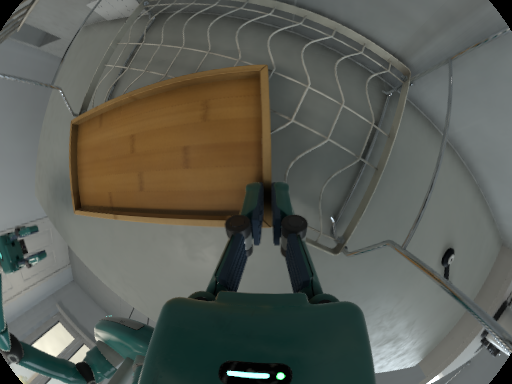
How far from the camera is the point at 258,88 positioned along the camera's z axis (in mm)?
144

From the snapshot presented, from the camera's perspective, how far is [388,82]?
7.00 inches

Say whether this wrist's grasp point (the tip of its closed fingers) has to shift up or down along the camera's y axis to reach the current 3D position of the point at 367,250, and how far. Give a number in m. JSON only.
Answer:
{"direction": "down", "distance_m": 0.039}

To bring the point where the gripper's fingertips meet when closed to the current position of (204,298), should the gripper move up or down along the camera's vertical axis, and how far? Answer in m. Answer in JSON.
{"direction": "down", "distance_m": 0.032}

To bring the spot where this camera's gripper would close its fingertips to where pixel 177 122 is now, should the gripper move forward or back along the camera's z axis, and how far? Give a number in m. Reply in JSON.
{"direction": "forward", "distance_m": 0.019}

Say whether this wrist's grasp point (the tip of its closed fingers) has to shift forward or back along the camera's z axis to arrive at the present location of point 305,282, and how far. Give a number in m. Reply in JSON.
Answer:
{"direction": "back", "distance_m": 0.066}

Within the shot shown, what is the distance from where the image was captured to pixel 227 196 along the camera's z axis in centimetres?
16.0

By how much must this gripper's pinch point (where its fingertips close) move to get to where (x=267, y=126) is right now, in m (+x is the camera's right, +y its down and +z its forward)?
(0.000, -0.061, 0.000)

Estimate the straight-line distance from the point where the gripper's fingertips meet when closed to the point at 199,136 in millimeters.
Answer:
87

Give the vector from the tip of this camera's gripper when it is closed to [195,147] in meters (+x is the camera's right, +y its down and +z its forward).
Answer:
(-0.064, -0.051, 0.021)

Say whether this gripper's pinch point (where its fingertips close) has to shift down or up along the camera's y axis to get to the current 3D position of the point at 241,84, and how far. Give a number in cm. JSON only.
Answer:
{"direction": "up", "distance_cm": 10.7}

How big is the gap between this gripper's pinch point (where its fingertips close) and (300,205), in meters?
0.094

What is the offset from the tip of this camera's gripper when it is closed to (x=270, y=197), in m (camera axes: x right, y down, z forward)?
(0.003, -0.006, 0.008)

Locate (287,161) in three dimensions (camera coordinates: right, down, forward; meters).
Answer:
(0.037, -0.036, 0.211)

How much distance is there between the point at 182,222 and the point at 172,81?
13.3 centimetres

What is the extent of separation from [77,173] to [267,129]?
0.276 m

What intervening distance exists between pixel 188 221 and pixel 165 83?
13.3 centimetres

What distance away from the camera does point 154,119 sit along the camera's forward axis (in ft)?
0.511

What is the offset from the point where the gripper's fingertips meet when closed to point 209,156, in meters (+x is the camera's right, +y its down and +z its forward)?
(-0.050, -0.042, 0.021)

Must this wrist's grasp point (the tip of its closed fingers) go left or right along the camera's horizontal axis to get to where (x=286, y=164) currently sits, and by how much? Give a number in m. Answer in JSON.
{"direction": "right", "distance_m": 0.028}
